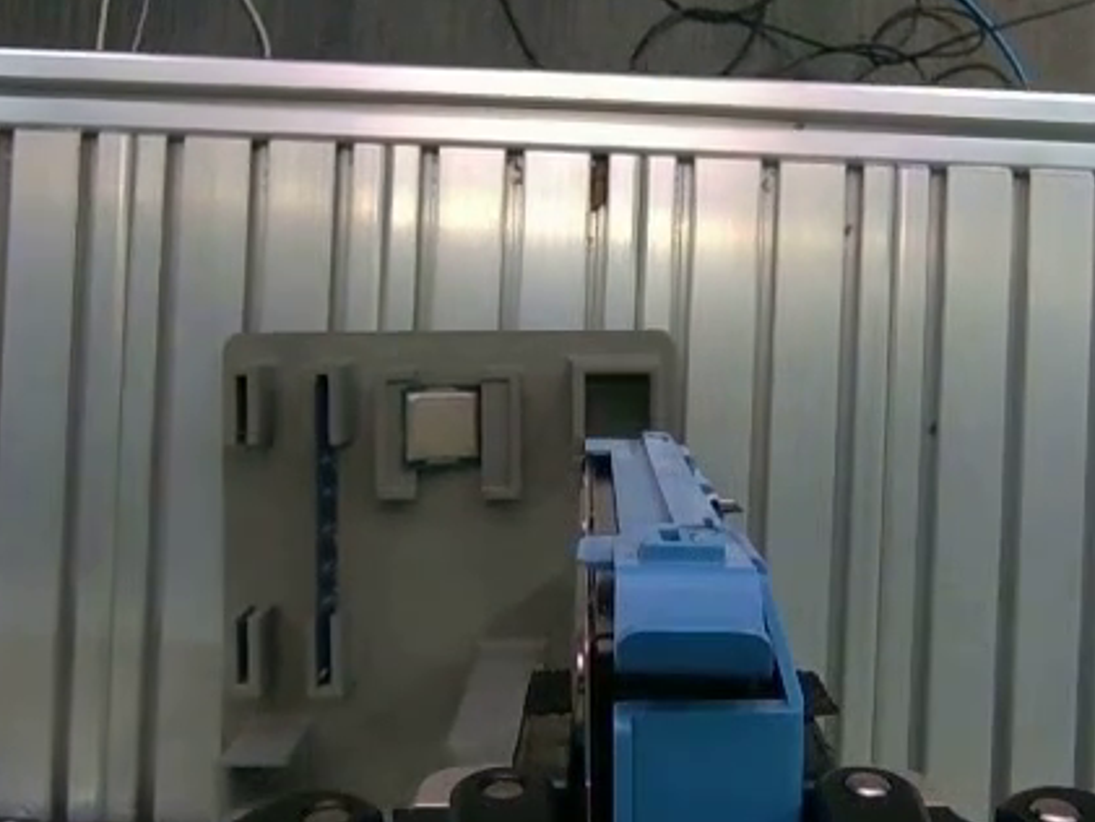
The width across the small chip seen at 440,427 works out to 3.2 centimeters.
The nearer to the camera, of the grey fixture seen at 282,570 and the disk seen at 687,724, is the disk.
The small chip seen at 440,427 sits 46.4 centimeters from the camera.
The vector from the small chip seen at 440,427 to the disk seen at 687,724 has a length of 36.1 centimeters.
